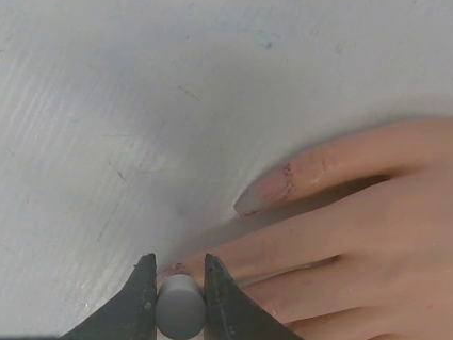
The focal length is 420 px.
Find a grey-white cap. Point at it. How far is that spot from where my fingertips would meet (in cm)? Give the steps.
Where the fingertips would meet: at (182, 266), depth: about 14.9 cm
Grey-white cap: at (179, 310), depth: about 11.7 cm
Forward = object depth - fingertip depth = 11.7 - 14.9 = -3.2 cm
Right of the fingertips: about -0.1 cm
Down from the fingertips: about 0.9 cm
Total distance = sqrt(forward^2 + right^2 + down^2) = sqrt((-3.2)^2 + (-0.1)^2 + 0.9^2) = 3.3 cm
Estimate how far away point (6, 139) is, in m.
0.171
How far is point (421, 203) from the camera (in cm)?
14.0
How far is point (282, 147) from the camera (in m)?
0.170
